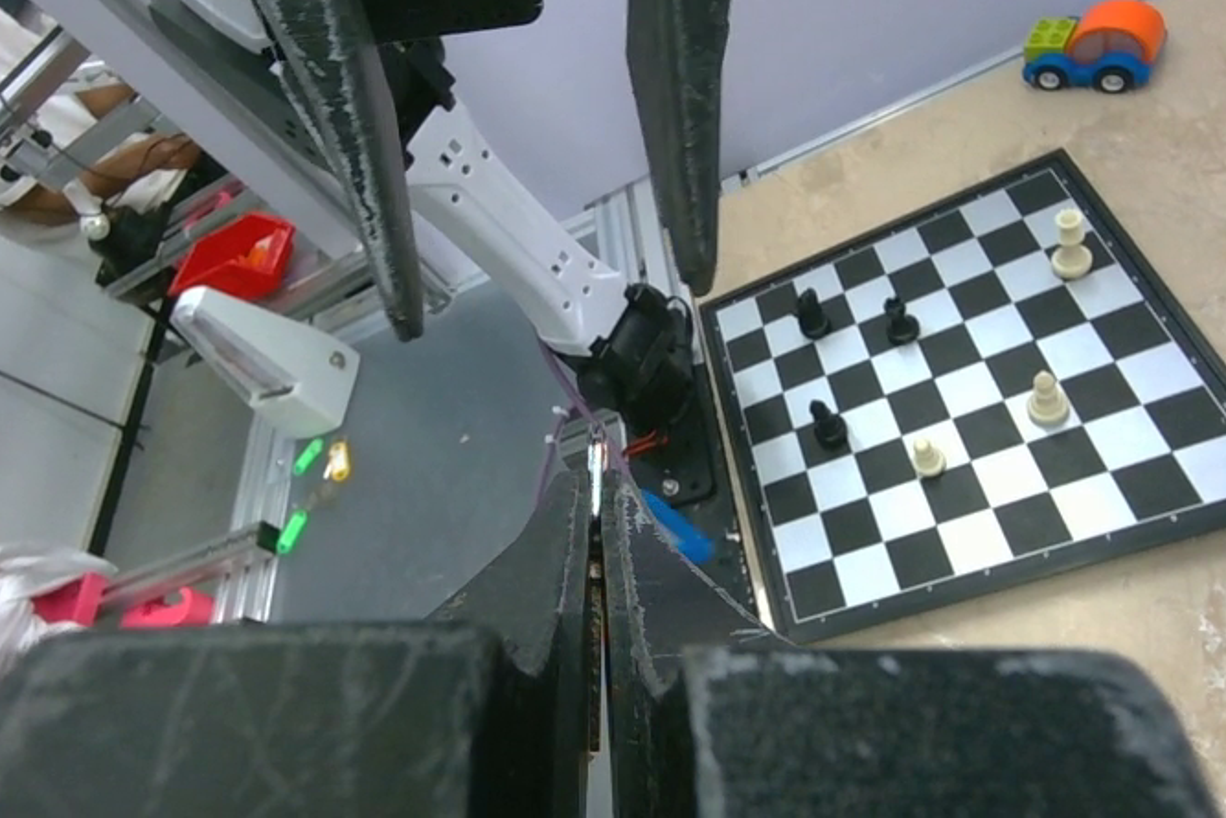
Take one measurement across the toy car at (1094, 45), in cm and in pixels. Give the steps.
Actual span ≈ 6.2 cm
Endpoints: (1092, 84), (1097, 3)
Span in the image = √((1097 - 1092)² + (84 - 3)²) = 81 px
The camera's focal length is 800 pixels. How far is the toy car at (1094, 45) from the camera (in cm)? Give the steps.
Depth = focal length × actual span / span in the image = 800 × 6.2 / 81 = 61.2 cm
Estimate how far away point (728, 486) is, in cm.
63.1
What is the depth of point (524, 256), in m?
0.521
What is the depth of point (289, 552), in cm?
84.7
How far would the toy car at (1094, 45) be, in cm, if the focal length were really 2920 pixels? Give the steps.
Depth = focal length × actual span / span in the image = 2920 × 6.2 / 81 = 223.5 cm
